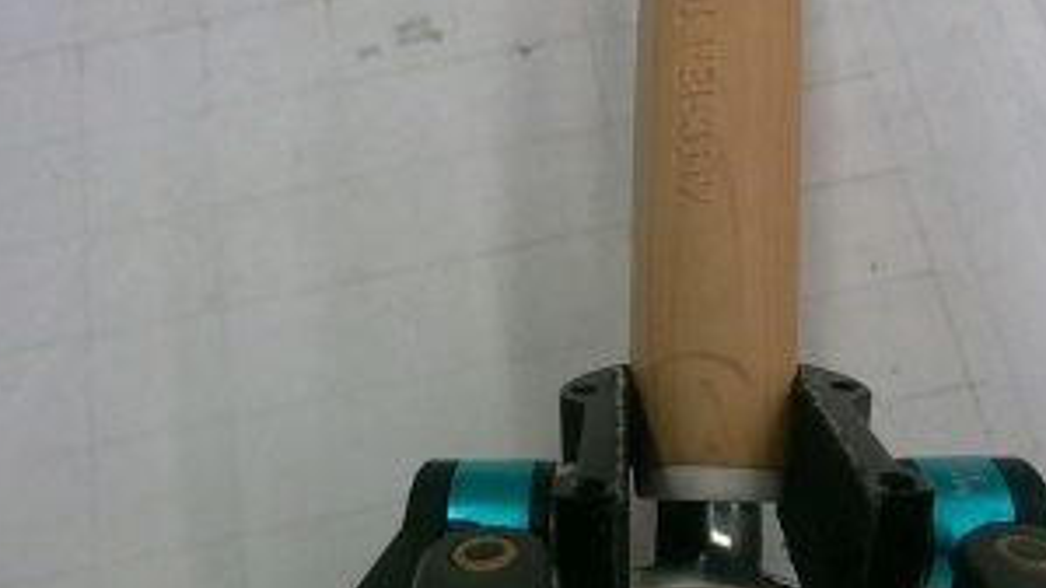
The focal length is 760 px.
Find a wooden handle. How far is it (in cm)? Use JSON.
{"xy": [715, 295], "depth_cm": 9.2}
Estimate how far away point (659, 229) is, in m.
0.094
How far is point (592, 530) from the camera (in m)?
0.071
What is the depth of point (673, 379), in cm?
9.3
